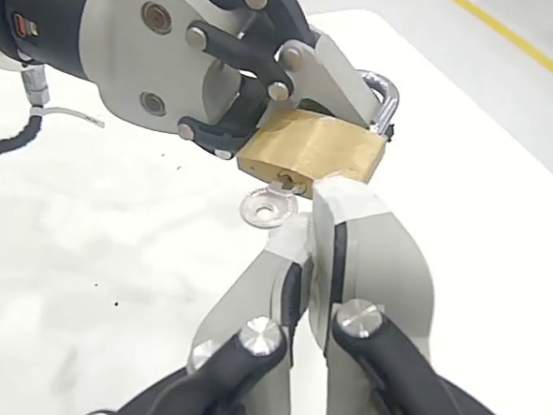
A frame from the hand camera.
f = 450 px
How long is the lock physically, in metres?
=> approximately 0.048 m
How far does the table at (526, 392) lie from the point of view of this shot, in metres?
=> approximately 0.300 m
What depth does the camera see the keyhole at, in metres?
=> approximately 0.163 m
